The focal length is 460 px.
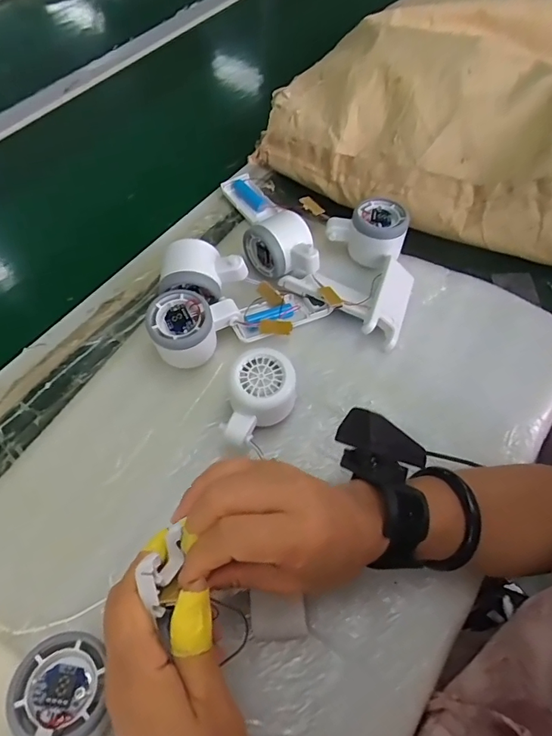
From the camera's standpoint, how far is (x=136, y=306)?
18.51 inches

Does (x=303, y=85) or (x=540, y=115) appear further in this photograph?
(x=303, y=85)

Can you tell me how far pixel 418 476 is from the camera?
1.108ft

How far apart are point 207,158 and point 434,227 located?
0.364m

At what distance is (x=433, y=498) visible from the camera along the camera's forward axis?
1.053 ft

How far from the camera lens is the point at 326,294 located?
1.484ft

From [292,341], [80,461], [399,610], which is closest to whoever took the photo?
[399,610]

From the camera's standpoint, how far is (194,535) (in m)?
0.246

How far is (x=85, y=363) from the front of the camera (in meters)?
0.444

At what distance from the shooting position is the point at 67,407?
420mm

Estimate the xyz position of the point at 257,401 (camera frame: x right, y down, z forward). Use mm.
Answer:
(-15, 28, 375)

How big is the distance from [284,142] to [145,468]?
0.395 m

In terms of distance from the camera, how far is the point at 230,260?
1.425 feet

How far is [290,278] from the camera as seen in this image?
469 mm

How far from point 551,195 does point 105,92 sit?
0.630 metres

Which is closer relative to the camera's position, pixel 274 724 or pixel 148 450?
pixel 274 724

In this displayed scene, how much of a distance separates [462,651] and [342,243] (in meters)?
0.416

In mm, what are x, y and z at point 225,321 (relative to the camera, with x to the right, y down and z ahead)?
(-47, -43, 431)

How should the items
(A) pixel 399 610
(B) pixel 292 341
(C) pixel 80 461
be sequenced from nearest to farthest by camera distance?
1. (A) pixel 399 610
2. (C) pixel 80 461
3. (B) pixel 292 341

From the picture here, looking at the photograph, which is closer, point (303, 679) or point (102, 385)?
point (303, 679)

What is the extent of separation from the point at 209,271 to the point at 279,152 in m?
0.208

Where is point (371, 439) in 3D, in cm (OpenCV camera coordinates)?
(6.2, 4.7, 30.0)

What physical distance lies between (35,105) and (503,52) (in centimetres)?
62.6
